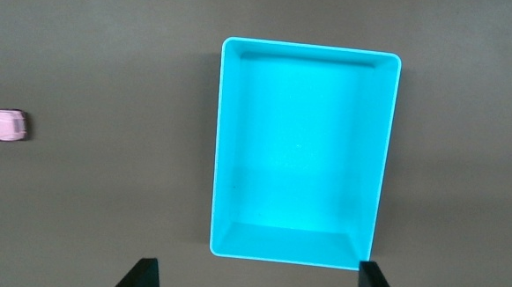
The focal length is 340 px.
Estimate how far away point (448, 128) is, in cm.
56.2
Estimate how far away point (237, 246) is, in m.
0.53
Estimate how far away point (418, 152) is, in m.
0.57
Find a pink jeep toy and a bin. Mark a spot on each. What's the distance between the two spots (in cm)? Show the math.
Pink jeep toy: at (12, 126), depth: about 56.5 cm
Bin: at (304, 152), depth: about 57.5 cm
Offset across the image: about 49.1 cm
Depth offset = 57.5 - 56.5 = 1.0 cm
Distance = sqrt(offset across the image^2 + depth offset^2) = sqrt(49.1^2 + 1.0^2) = 49.1 cm
